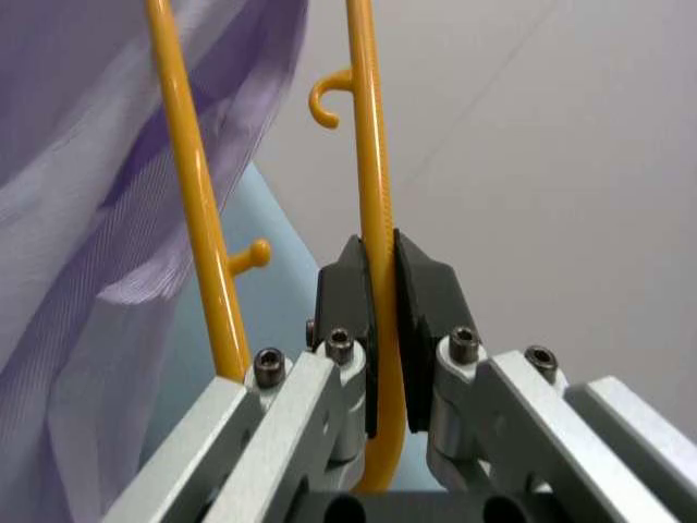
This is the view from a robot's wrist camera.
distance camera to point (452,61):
28.1 inches
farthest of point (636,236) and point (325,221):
point (325,221)
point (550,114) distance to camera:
25.4 inches
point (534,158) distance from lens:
25.3 inches
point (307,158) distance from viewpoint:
30.0 inches
